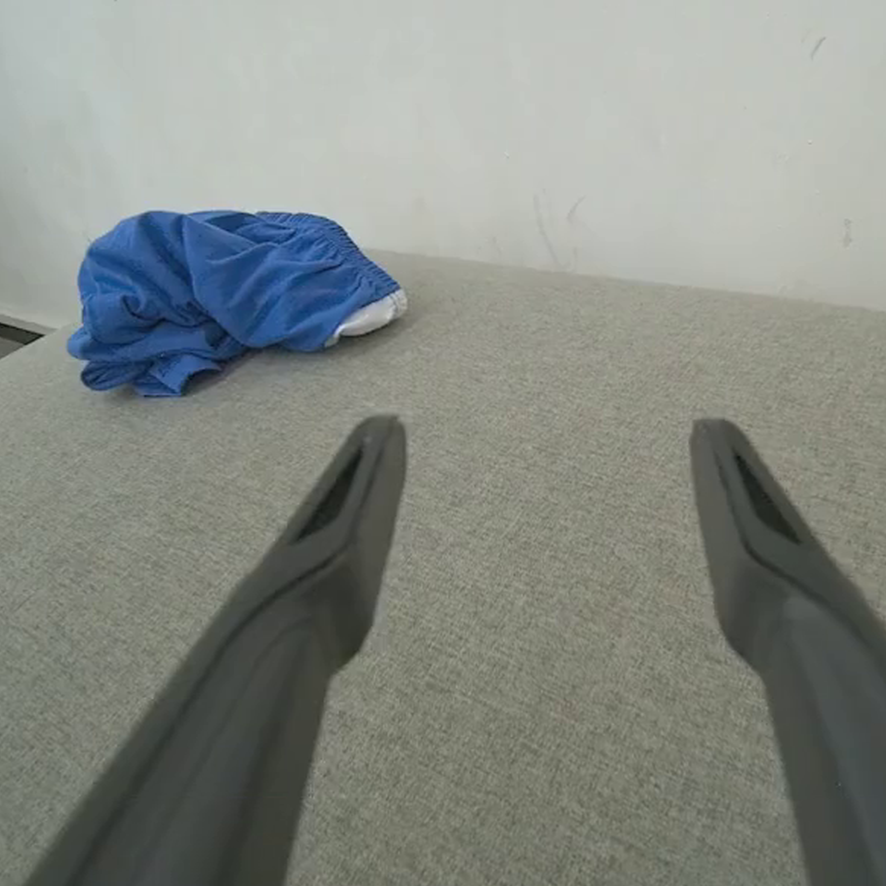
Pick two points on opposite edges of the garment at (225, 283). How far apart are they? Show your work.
True span ≈ 14.9 cm
Endpoints: (78, 330), (351, 243)
Span in the image = √((351 - 78)² + (330 - 243)²) = 287 px
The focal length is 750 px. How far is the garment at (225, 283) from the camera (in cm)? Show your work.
Distance from the camera = focal length · true span / span in the image = 750 · 14.9 / 287 = 38.9 cm
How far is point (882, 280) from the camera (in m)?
0.538
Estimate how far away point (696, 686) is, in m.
0.212
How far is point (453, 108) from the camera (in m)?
0.658
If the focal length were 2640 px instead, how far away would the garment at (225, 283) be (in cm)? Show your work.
Distance from the camera = focal length · true span / span in the image = 2640 · 14.9 / 287 = 137.1 cm
